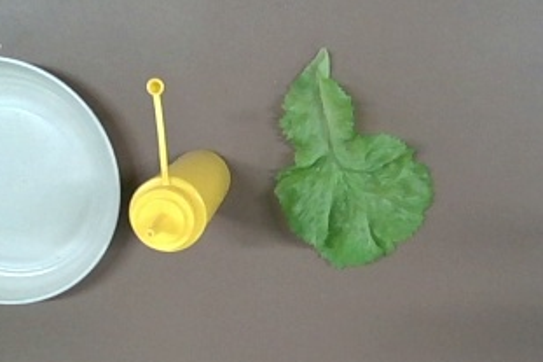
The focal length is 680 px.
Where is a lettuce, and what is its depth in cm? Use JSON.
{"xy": [355, 193], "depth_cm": 53.7}
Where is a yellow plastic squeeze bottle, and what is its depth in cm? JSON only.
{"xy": [173, 207], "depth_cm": 40.0}
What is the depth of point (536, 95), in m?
0.531
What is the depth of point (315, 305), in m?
0.576
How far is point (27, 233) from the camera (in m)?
0.560
